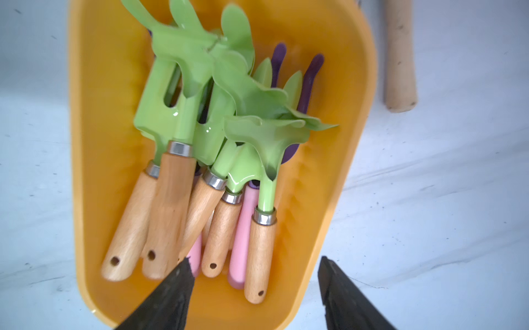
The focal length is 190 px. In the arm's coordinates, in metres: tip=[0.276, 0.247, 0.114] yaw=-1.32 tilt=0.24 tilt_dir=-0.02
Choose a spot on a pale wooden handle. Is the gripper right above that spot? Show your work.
Pale wooden handle: at (401, 85)
Spot straight below the gripper: (255, 213)
Error right in the image ≈ 0.120 m
Error up in the image ≈ 0.097 m
Image right, in the arm's axes = (cos(yaw), sin(yaw)) = (cos(-1.32), sin(-1.32)) = (0.248, -0.969)
Image up, in the arm's axes = (-sin(yaw), cos(yaw)) = (0.969, 0.248)
Move = error right · image right + error up · image up = 0.120 · (0.248, -0.969) + 0.097 · (0.969, 0.248) = (0.124, -0.092) m
New position = tip + move = (0.276, 0.247) + (0.124, -0.092) = (0.400, 0.155) m
Distance to move = √(0.124² + (-0.092)²) = 0.154 m
Lined up (within 0.02 m)? 0.154 ≥ 0.02, so no
